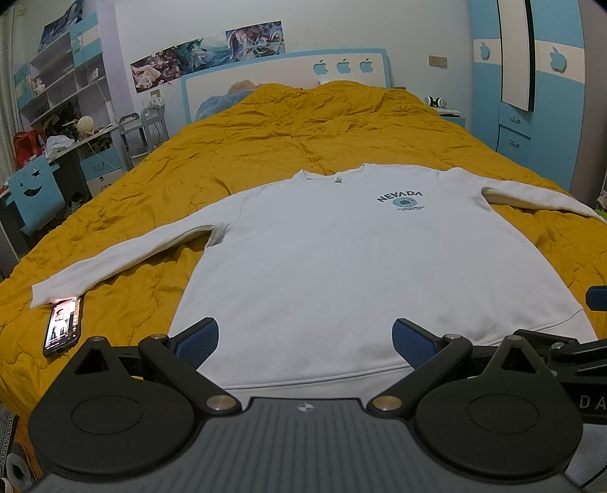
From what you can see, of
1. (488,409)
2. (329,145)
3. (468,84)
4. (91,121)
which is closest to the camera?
(488,409)

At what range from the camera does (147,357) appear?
76mm

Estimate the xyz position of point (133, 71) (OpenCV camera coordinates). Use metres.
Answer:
(-1.443, -1.525, 1.676)

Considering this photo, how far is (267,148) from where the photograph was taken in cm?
99.2

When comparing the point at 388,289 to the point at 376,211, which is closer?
the point at 388,289

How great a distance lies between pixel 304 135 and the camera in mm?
1120

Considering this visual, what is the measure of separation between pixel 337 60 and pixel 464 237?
1.945 m

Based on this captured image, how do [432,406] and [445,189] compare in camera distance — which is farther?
[445,189]

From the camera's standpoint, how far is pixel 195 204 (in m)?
0.637

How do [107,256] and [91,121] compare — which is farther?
[91,121]

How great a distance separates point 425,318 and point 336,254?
5.74 inches

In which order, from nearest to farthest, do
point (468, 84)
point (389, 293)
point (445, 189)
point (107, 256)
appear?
point (389, 293)
point (107, 256)
point (445, 189)
point (468, 84)

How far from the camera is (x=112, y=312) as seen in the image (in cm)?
29.2

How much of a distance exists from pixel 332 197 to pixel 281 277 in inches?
9.70

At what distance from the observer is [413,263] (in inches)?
12.05

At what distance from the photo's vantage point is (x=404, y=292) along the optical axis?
26.6cm

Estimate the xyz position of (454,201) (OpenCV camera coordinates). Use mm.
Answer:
(261, -88, 434)

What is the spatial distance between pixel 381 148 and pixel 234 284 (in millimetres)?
698

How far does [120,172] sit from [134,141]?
0.876 feet

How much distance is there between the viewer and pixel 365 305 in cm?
25.9

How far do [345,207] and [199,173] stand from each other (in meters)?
0.592

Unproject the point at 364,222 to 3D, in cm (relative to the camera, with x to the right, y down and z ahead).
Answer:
(8.9, -4.5, 40.7)

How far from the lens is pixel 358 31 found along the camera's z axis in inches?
62.51
